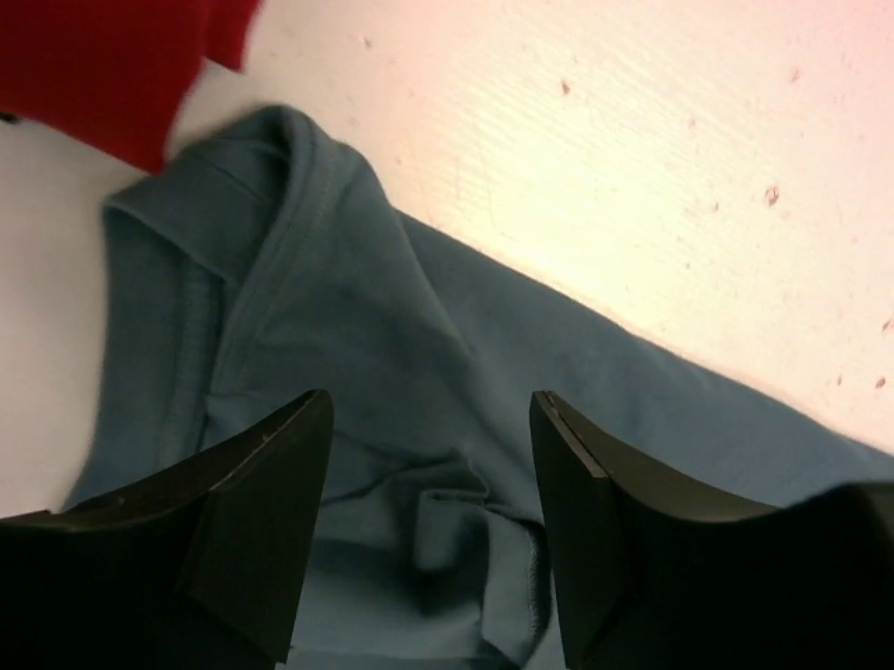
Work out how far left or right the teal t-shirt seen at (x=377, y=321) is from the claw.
1.8 centimeters left
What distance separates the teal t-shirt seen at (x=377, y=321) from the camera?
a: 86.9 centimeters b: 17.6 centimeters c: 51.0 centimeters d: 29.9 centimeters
b
